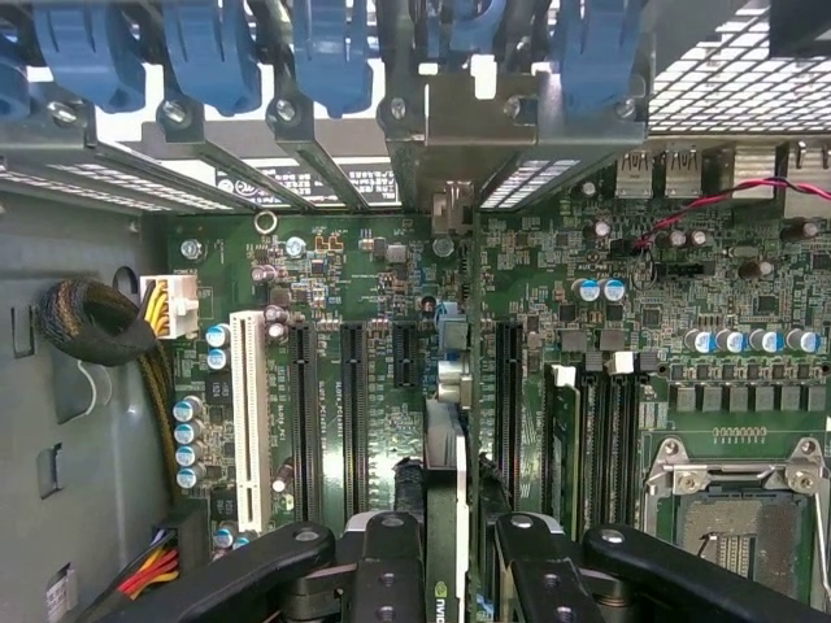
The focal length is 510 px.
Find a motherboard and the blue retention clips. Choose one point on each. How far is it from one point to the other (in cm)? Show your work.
Motherboard: at (352, 273), depth ≈ 20.3 cm
Blue retention clips: at (209, 53), depth ≈ 7.8 cm
Offset across the image ≈ 2.4 cm
Depth offset = 20.3 - 7.8 = 12.5 cm
Distance = √(offset across the image² + depth offset²) = √(2.4² + 12.5²) = 12.7 cm
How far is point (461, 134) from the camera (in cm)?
9.3
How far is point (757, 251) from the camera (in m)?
0.200
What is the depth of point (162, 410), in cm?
20.2
